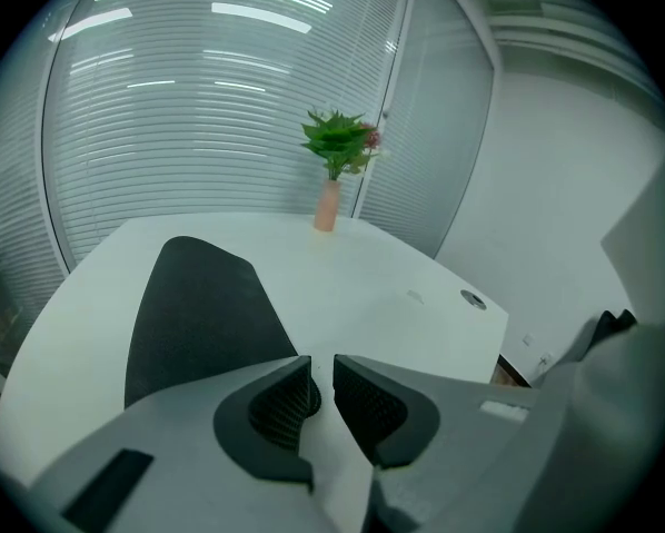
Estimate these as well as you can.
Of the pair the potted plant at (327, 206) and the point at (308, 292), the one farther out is the potted plant at (327, 206).
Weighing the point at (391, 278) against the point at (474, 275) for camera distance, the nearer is the point at (391, 278).
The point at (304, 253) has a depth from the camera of 31.0 centimetres.
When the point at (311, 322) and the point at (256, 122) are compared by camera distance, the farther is the point at (256, 122).
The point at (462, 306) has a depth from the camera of 27.6 centimetres.
